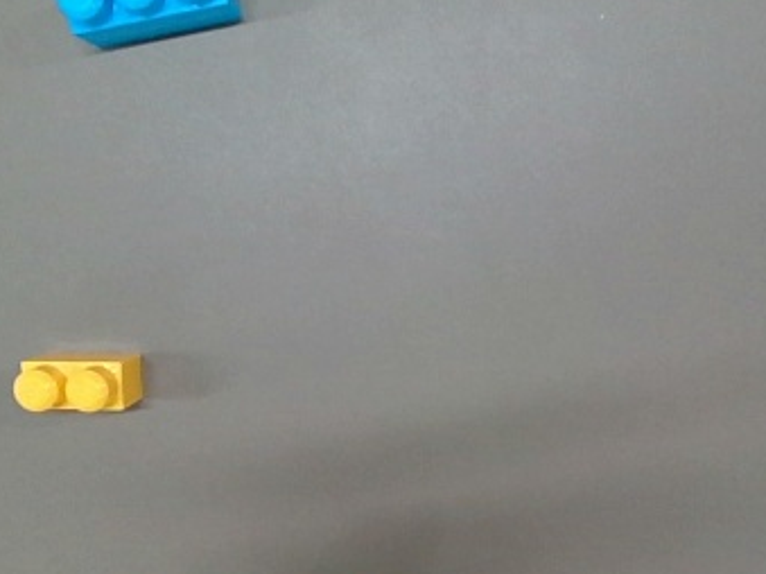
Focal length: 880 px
1. Let's figure out how wide the yellow block is.
A) 5.9 cm B) 3.6 cm
B
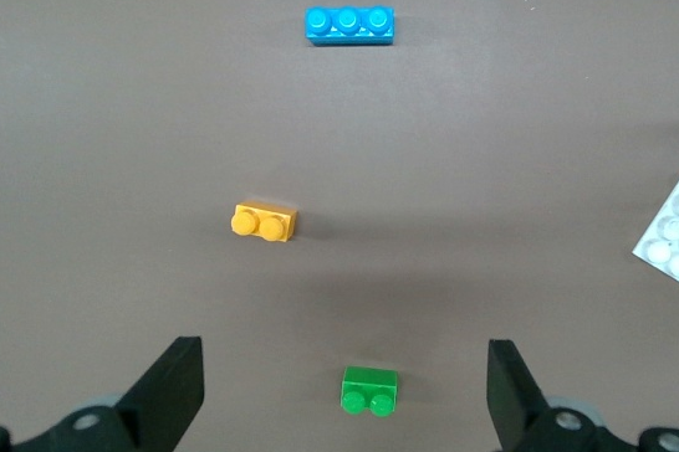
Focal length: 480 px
2. Let's figure out how wide the green brick is.
A) 11.2 cm B) 6.1 cm C) 37.8 cm D) 20.6 cm
B
